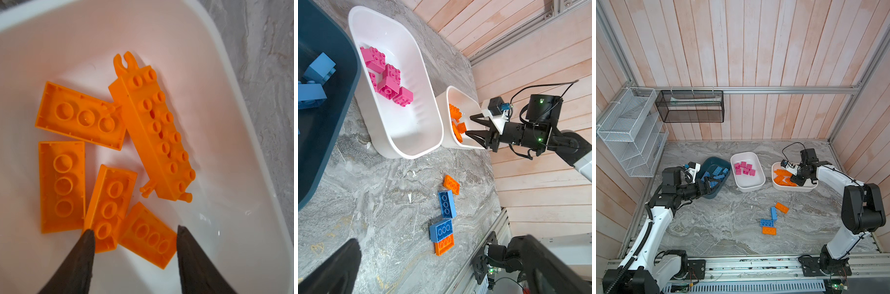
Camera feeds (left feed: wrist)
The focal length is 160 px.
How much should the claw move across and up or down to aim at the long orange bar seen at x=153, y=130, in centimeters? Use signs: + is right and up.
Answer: (1.7, 4.1)
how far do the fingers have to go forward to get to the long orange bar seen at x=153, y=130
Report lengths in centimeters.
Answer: 5.2
